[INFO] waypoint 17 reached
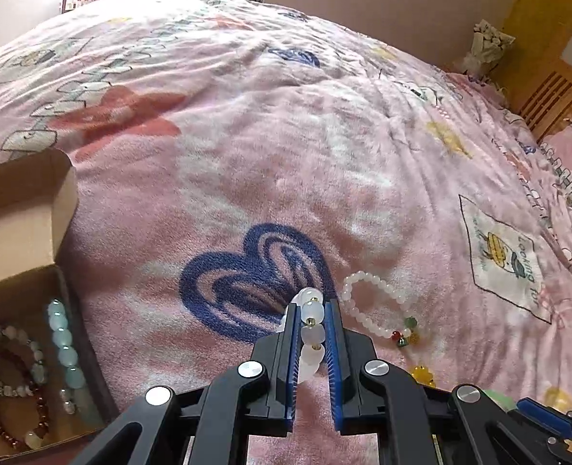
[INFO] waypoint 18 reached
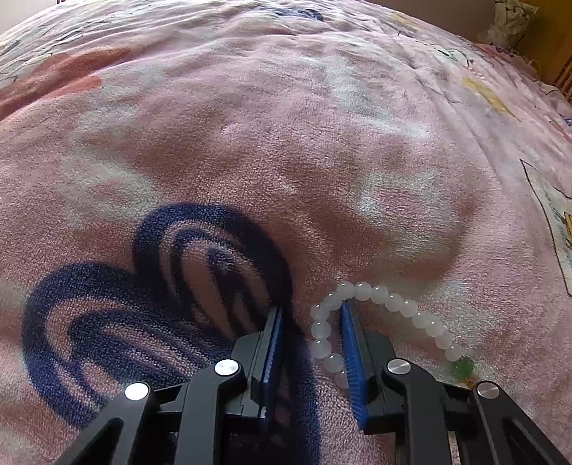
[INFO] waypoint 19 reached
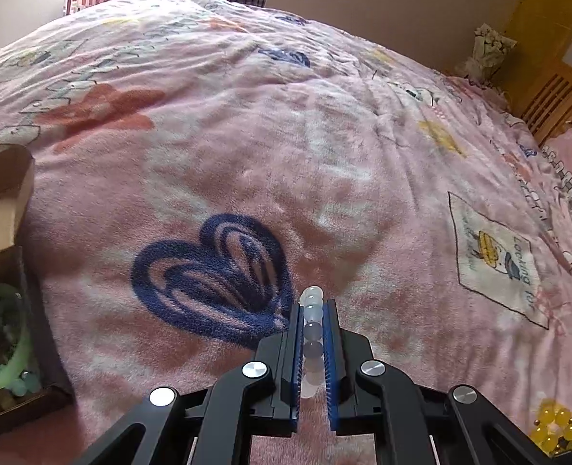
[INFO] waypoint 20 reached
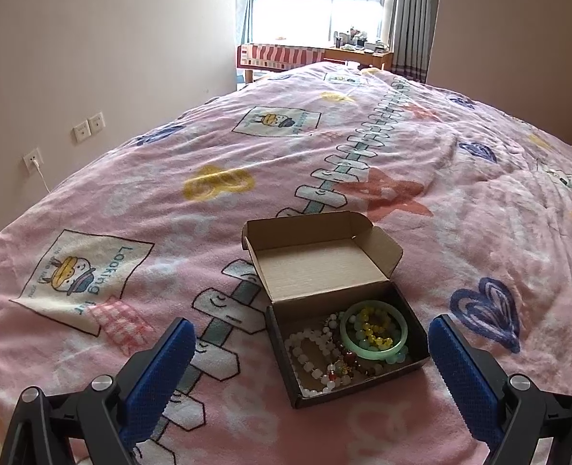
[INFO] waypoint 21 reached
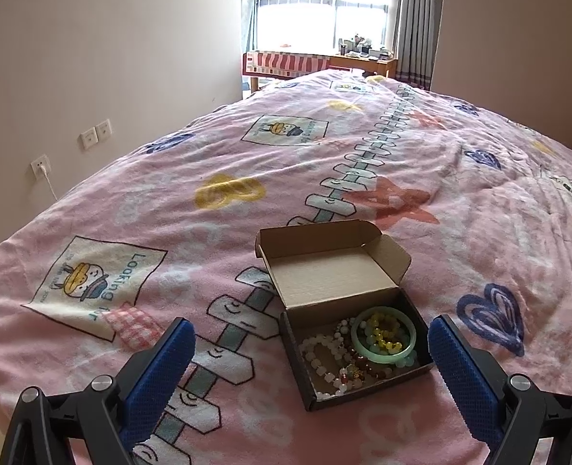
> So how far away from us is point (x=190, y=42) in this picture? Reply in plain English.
59.1 inches or so.
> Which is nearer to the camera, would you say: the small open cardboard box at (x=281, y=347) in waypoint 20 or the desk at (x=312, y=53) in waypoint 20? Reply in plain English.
The small open cardboard box is closer.
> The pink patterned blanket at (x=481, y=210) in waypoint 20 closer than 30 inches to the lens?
yes
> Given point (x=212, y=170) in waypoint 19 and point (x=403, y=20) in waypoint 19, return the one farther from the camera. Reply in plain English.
Point (x=403, y=20) in waypoint 19 is further away.
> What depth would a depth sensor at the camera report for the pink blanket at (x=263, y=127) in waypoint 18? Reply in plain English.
Close to 6.3 inches.
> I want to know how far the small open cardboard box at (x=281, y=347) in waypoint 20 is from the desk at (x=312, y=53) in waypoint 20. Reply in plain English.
Around 83.8 inches, point to point.
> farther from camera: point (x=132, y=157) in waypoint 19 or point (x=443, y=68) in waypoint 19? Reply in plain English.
Point (x=443, y=68) in waypoint 19.
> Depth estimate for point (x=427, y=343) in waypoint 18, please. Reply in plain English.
It's 4.2 inches away.
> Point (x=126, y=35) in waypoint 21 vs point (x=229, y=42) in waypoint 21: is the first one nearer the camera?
yes
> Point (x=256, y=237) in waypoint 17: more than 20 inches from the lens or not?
no
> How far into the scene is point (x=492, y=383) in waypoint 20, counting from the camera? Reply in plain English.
Maybe 2.4 inches.
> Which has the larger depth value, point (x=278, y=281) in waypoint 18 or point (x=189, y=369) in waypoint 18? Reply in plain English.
That would be point (x=278, y=281) in waypoint 18.
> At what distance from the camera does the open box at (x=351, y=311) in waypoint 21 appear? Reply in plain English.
That's 12.9 inches.
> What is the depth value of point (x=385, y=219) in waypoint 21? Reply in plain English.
That's 18.4 inches.
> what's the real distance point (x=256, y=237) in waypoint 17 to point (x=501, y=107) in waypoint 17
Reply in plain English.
About 57.2 inches.
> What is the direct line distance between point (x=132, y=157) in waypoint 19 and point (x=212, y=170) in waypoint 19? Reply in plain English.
Roughly 3.2 inches.
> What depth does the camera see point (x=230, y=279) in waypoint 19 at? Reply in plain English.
Close to 8.1 inches.
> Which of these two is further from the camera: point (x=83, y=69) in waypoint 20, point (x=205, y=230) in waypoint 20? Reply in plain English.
That would be point (x=83, y=69) in waypoint 20.
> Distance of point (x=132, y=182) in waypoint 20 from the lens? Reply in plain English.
Approximately 19.6 inches.
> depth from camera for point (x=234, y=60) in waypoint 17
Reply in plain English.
I'd estimate 18.1 inches.
